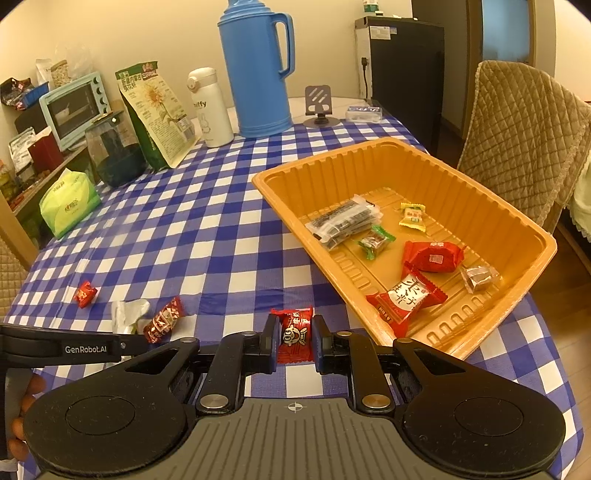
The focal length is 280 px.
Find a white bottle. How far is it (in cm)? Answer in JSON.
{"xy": [202, 82], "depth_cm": 47.0}
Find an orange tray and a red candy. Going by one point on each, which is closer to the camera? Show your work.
Orange tray: at (388, 172), depth: about 36.5 cm
Red candy: at (294, 349), depth: about 12.9 cm
Compare the depths: 12.9 < 36.5
Closer: red candy
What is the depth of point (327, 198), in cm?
34.9
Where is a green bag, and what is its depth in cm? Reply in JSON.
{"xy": [72, 197], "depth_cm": 42.3}
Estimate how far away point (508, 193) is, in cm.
61.7
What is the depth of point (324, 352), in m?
0.094
